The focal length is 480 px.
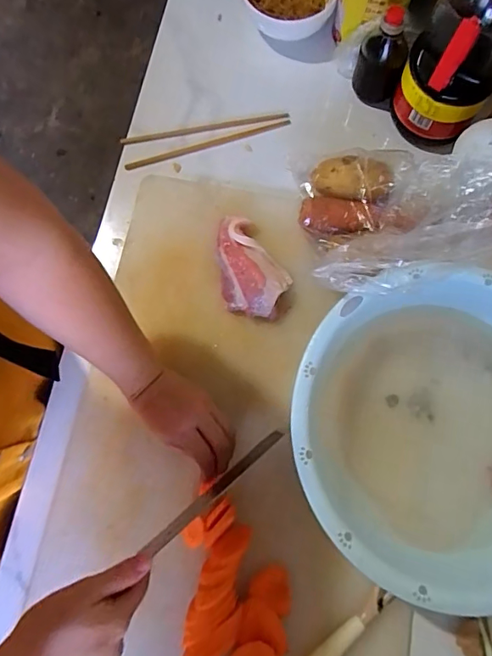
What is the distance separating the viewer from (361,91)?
2.095 ft

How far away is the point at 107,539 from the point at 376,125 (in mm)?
620

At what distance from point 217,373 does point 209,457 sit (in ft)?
0.347

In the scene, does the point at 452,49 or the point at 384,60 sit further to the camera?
the point at 384,60

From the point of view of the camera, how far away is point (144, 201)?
617 millimetres

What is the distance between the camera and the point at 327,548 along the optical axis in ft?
1.770

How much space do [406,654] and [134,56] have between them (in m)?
1.574

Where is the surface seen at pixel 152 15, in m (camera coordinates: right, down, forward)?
(-0.295, -0.989, 1.407)

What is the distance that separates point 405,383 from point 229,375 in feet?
0.695

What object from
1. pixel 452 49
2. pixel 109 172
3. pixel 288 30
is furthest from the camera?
pixel 109 172

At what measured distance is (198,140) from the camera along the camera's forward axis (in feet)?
2.116

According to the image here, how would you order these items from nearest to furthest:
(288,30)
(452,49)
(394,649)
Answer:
(452,49) < (394,649) < (288,30)

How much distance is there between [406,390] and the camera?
0.566 meters

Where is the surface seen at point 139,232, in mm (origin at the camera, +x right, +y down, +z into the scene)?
(-136, -128, 613)

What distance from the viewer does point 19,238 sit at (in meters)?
0.356

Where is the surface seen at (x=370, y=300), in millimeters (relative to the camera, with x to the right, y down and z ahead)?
(144, -34, 536)

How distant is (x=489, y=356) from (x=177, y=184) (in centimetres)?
45.5

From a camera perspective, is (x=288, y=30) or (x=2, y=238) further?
(x=288, y=30)

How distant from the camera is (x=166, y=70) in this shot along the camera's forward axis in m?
0.652

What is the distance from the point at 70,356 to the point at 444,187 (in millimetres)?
472

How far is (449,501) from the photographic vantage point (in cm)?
54.0

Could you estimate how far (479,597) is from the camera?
1.442ft

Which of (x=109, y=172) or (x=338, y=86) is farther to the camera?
(x=109, y=172)
